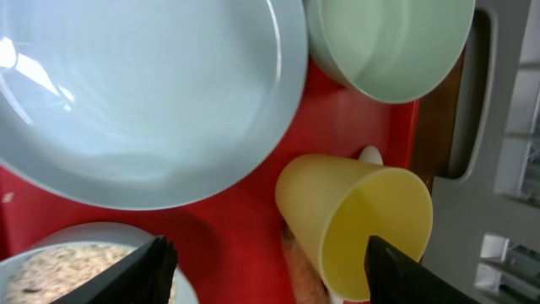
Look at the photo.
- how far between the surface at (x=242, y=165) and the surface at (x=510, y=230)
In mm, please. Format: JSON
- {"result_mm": 230}
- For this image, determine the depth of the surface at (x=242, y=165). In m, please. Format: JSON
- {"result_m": 0.185}
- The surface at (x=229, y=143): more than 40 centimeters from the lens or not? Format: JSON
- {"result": false}
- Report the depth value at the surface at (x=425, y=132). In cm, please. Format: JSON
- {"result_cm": 26.0}
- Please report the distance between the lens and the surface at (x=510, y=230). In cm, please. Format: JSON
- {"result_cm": 22.7}
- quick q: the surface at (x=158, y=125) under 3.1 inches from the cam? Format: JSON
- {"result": false}
